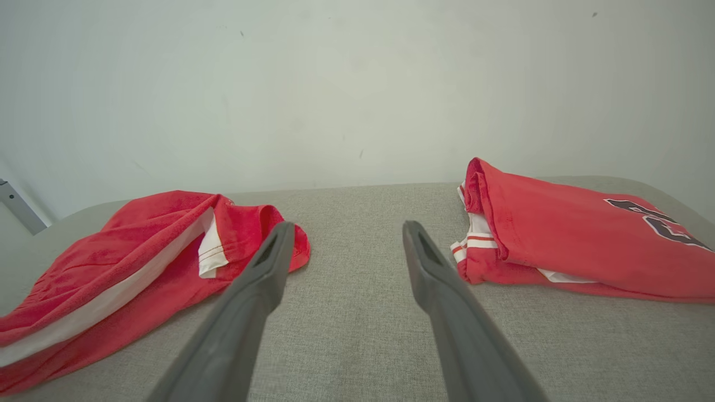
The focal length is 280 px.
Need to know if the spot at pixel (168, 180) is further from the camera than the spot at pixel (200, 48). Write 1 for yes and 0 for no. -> 1
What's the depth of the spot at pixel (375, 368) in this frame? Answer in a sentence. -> From where the picture was taken, the spot at pixel (375, 368) is about 18.4cm away.
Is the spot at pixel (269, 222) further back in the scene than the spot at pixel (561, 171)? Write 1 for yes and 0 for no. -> 0
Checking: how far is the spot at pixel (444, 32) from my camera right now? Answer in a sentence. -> The spot at pixel (444, 32) has a depth from the camera of 41.3cm.
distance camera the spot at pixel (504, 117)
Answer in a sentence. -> The spot at pixel (504, 117) sits 46.7cm from the camera.
